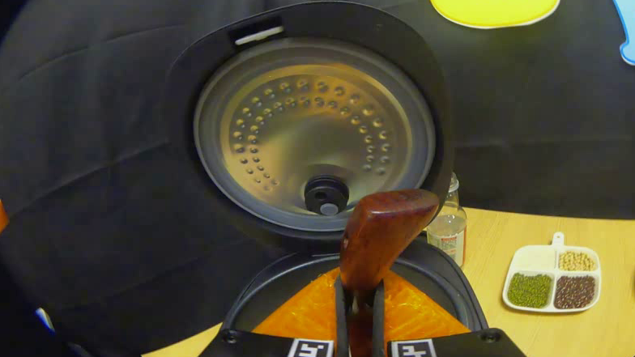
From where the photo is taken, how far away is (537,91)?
1.090ft

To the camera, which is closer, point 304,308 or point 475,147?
point 304,308

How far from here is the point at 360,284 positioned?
0.10m

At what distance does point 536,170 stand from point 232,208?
553mm

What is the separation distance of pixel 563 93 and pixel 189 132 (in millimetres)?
584

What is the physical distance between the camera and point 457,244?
32.0 centimetres

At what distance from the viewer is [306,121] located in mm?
191

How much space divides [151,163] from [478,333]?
2.951 ft

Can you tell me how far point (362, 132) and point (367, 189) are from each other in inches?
2.43

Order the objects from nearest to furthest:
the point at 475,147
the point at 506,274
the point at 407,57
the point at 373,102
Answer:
the point at 407,57, the point at 373,102, the point at 506,274, the point at 475,147

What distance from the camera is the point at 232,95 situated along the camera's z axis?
17.7 centimetres

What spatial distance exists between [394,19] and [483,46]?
0.42m

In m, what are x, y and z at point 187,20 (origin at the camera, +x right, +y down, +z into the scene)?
(-0.504, -0.612, 0.679)

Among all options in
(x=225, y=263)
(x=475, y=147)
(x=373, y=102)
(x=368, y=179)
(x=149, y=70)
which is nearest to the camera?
(x=373, y=102)

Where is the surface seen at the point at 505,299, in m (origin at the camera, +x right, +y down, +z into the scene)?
(0.253, 0.206, 0.258)

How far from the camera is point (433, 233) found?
337 millimetres

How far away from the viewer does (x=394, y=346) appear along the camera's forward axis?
64mm

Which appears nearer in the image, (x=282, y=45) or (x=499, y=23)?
(x=282, y=45)

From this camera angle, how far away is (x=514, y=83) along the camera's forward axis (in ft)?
1.18

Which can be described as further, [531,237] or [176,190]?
[176,190]

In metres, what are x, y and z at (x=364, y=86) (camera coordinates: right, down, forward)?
(0.030, -0.069, 0.159)

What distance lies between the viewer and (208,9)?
710 mm

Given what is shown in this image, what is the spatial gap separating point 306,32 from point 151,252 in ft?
2.96
